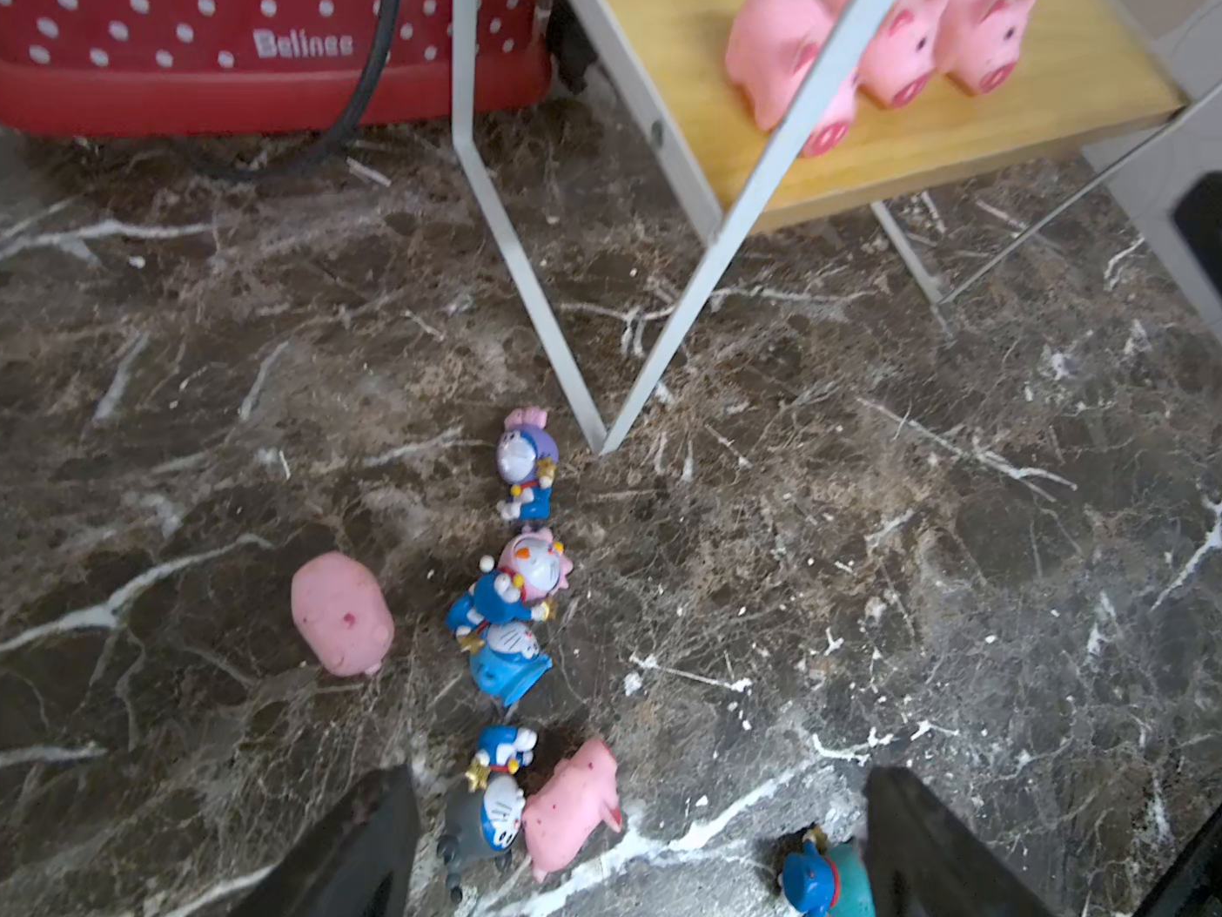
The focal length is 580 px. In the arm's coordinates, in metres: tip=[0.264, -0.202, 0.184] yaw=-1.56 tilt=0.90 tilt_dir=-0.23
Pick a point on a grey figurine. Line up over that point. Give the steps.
Grey figurine: at (486, 825)
Spot straight below the gripper: (523, 754)
Gap right in the image: about -0.013 m
Gap up in the image: about -0.022 m
Image right, in the arm's axes = (cos(yaw), sin(yaw)) = (cos(-1.56), sin(-1.56)) = (0.011, -1.000)
Image up, in the arm's axes = (-sin(yaw), cos(yaw)) = (1.000, 0.011)
Move = gap right * image right + gap up * image up = -0.013 * (0.011, -1.000) + (-0.022) * (1.000, 0.011) = (-0.022, 0.013) m
Target = tip + move = (0.264, -0.202) + (-0.022, 0.013) = (0.242, -0.189) m
Distance to move = sqrt((-0.022)^2 + 0.013^2) = 0.026 m
Lined up before the move (within 0.02 m)? 0.026 >= 0.02, so no
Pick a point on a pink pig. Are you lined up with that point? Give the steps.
Pink pig: at (572, 809)
Spot straight below the gripper: (523, 754)
Gap right in the image: about 0.019 m
Gap up in the image: about -0.018 m
Image right, in the arm's axes = (cos(yaw), sin(yaw)) = (cos(-1.56), sin(-1.56)) = (0.011, -1.000)
Image up, in the arm's axes = (-sin(yaw), cos(yaw)) = (1.000, 0.011)
Move = gap right * image right + gap up * image up = 0.019 * (0.011, -1.000) + (-0.018) * (1.000, 0.011) = (-0.018, -0.019) m
Target = tip + move = (0.264, -0.202) + (-0.018, -0.019) = (0.246, -0.221) m
Distance to move = sqrt((-0.018)^2 + (-0.019)^2) = 0.026 m
Lined up (within 0.02 m)? 0.026 >= 0.02, so no
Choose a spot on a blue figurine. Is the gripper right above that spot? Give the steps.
Blue figurine: at (824, 878)
Spot straight below the gripper: (523, 754)
Gap right in the image: about 0.131 m
Gap up in the image: about -0.046 m
Image right, in the arm's axes = (cos(yaw), sin(yaw)) = (cos(-1.56), sin(-1.56)) = (0.011, -1.000)
Image up, in the arm's axes = (-sin(yaw), cos(yaw)) = (1.000, 0.011)
Move = gap right * image right + gap up * image up = 0.131 * (0.011, -1.000) + (-0.046) * (1.000, 0.011) = (-0.045, -0.132) m
Target = tip + move = (0.264, -0.202) + (-0.045, -0.132) = (0.219, -0.334) m
Distance to move = sqrt((-0.045)^2 + (-0.132)^2) = 0.139 m
Lined up (within 0.02 m)? 0.139 >= 0.02, so no
